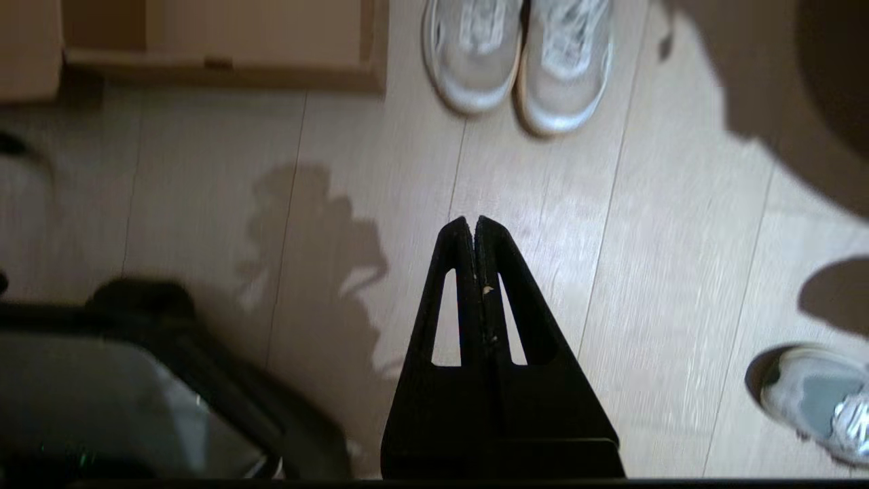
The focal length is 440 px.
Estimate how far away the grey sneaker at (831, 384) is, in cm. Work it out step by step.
True span ~ 11.2 cm
Edge pixels: (809, 438), (843, 356)
Span in pixels = sqrt((843 - 809)**2 + (438 - 356)**2) = 89 px
Distance = focal length * true span / span in pixels = 440 * 11.2 / 89 = 55.4 cm
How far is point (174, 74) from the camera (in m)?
0.472
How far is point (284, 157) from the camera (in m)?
0.563
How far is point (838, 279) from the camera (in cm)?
58.5
